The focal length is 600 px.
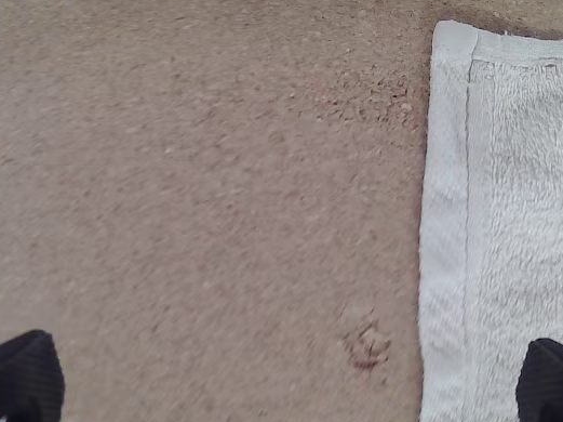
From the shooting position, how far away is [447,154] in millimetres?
172

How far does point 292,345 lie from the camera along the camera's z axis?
169mm

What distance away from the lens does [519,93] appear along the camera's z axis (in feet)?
0.569

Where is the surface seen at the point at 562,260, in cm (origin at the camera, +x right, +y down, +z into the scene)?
(9.0, 1.5, 17.2)

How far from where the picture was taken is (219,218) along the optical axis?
0.170 m

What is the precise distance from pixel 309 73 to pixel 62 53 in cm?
7.9

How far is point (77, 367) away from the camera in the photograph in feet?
0.551

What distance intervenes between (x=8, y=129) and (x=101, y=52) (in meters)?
0.039

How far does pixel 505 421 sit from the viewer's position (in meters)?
0.170

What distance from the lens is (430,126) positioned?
172mm

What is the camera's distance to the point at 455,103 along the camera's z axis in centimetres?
17.2

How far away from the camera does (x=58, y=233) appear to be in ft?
0.556

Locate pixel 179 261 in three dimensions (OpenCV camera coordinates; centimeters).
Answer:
(-2.9, 1.4, 16.9)

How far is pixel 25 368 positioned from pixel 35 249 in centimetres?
9.3

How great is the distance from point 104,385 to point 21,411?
0.295ft

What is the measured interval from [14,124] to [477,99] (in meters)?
0.146

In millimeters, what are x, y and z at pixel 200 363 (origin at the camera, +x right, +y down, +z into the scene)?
(-24, 44, 168)
